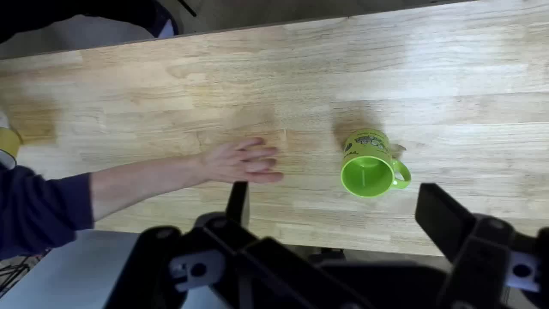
How far into the scene is the surface at [447, 183], counting from the camera? Roughly is fine. Answer in a sentence. Answer: The estimated depth of the surface at [447, 183] from the camera is 597 mm.
Measure the straight-line distance from the surface at [431, 47] to the surface at [397, 63]. Roughly is fine. Answer in a sentence. Answer: A string stretched from the surface at [431, 47] to the surface at [397, 63] would measure 51 mm.
When you look at this picture and think about how far things are from the camera, which would you say is nearer, the surface at [107, 183] or the surface at [61, 53]? Answer in a sentence. Answer: Between the surface at [107, 183] and the surface at [61, 53], the one more in the foreground is the surface at [107, 183].
is the camera less than 1000 mm away from the surface at [431, 47]
True or false? Answer: True.
What's the length of the vector from the surface at [61, 53] to the surface at [447, 183]? Roughly is fine. Answer in a sentence. Answer: As the crow flies, the surface at [61, 53] to the surface at [447, 183] is 811 mm.
